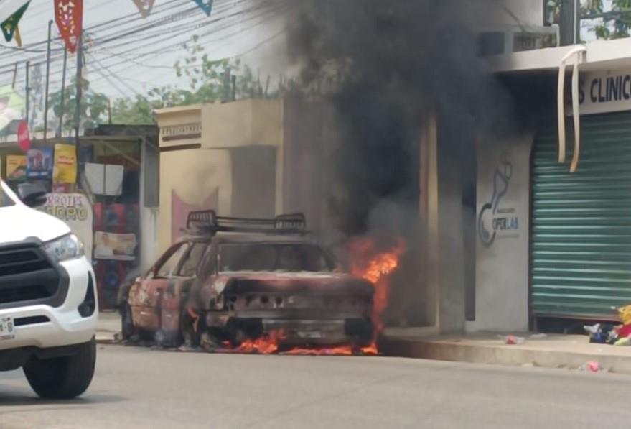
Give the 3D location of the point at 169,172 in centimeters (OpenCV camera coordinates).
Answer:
(-299, -87, 2931)

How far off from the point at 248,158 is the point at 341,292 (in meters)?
10.3

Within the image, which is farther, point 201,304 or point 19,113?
point 19,113

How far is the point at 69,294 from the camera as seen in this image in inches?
403

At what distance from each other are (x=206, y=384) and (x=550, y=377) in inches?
147

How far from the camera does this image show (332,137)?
877 inches

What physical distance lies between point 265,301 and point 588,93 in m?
6.08

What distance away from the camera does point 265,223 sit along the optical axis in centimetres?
1959

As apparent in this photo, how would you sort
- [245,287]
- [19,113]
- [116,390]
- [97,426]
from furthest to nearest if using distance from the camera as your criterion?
[19,113]
[245,287]
[116,390]
[97,426]

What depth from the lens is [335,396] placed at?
11.4m

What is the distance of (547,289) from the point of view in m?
20.6

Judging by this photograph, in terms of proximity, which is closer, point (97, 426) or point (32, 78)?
point (97, 426)

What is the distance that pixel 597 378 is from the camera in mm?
14430

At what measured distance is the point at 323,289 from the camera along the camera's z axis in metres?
16.5

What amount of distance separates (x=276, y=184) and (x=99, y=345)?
662 centimetres

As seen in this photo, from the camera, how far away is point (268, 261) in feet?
57.8

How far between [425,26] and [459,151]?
81.6 inches

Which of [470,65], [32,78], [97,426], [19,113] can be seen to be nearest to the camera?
[97,426]

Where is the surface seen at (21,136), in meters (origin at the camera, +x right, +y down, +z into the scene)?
(-7.14, -1.90, 34.72)

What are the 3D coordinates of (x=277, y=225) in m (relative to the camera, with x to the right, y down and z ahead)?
(-0.52, 0.16, 19.34)

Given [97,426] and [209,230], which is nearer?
[97,426]

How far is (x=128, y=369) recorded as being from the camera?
1401cm

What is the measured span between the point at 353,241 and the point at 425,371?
639 cm
